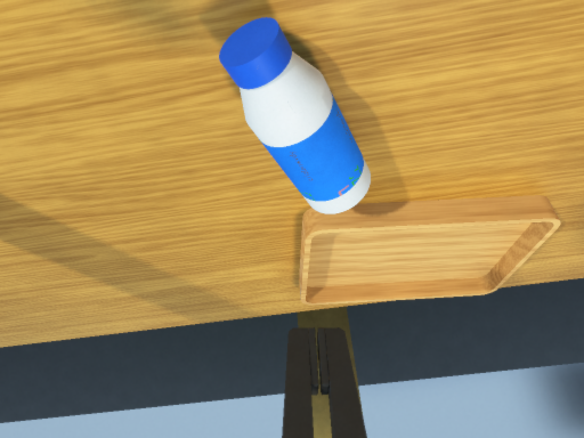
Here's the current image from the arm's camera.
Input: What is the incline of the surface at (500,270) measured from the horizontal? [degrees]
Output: 88
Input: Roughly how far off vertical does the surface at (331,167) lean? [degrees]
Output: 67
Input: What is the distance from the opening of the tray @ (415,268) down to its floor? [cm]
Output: 1.8
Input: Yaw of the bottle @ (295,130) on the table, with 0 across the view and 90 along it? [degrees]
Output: 64
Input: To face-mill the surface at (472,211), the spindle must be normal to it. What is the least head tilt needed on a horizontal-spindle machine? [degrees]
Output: 0
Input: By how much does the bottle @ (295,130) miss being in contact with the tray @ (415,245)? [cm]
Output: 4.5
